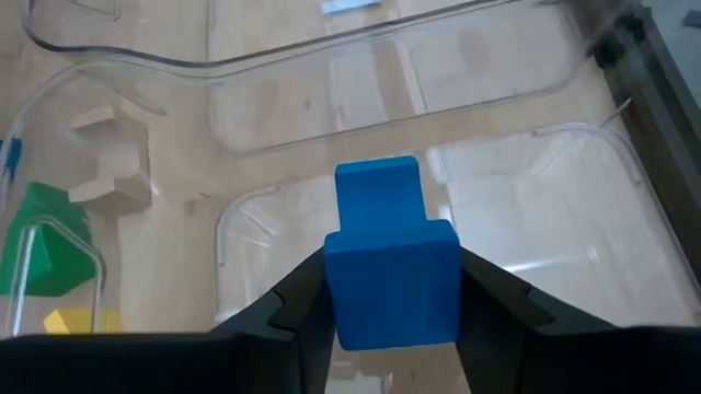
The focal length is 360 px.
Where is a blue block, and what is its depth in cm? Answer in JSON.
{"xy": [392, 250], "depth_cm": 7.9}
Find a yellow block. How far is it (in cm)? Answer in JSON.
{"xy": [67, 321], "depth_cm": 17.3}
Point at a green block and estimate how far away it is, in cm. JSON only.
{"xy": [61, 267], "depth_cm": 19.0}
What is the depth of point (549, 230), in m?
0.173
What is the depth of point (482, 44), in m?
0.210
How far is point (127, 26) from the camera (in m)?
0.267
